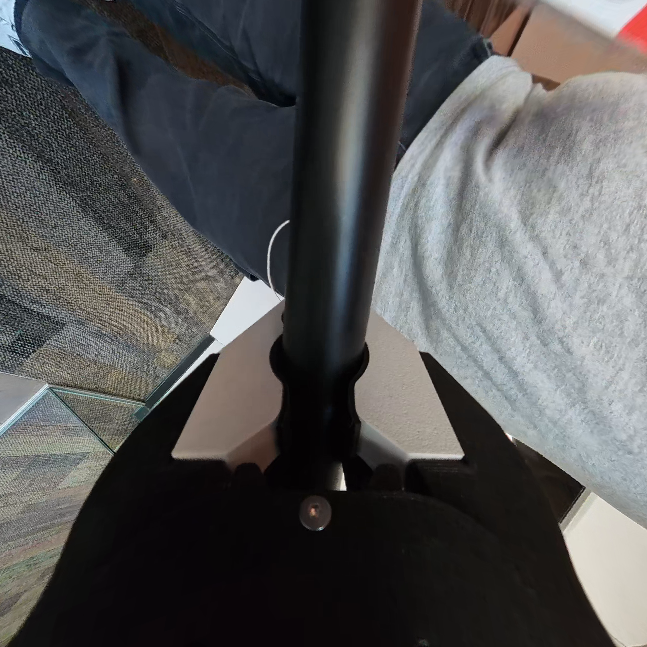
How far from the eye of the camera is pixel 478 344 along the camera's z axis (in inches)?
8.11

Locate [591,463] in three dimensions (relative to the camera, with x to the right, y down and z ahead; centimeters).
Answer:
(20.1, 10.5, 20.4)

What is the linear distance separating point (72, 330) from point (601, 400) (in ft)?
4.310

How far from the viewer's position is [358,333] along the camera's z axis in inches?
3.31

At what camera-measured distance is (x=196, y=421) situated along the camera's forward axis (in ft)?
0.235

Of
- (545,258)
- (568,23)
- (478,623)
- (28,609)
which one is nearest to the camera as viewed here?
(478,623)

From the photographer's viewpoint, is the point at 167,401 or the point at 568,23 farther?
the point at 568,23

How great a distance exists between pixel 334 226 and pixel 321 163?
0.57 inches

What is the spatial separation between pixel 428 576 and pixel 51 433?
1590 mm

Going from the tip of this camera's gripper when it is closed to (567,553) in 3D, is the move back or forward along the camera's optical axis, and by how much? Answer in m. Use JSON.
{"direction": "back", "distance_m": 0.104}

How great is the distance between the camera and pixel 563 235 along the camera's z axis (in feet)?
0.524

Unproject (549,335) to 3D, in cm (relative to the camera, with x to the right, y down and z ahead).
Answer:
(14.7, 0.8, 17.6)

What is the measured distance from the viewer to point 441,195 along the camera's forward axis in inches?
7.86

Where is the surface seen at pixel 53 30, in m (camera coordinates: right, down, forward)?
(-0.381, -0.414, 0.384)

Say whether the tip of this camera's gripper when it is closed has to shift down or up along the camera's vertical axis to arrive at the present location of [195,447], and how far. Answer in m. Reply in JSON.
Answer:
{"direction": "down", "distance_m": 0.044}

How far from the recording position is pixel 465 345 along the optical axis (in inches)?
8.41

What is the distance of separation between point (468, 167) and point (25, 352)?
49.57 inches

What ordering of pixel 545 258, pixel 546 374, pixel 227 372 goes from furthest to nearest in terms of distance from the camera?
1. pixel 546 374
2. pixel 545 258
3. pixel 227 372

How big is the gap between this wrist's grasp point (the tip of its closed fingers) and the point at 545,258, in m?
0.139

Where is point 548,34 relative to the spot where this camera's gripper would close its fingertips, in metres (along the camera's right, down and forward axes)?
(0.791, -0.999, 0.800)

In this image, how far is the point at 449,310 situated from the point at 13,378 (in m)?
1.290

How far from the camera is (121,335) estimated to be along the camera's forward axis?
1136mm

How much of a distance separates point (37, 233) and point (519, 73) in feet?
3.483

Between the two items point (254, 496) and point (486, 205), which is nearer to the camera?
point (254, 496)

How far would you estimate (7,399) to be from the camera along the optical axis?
0.889m

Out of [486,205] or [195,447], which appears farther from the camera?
[486,205]

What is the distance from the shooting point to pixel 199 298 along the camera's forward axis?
1420mm
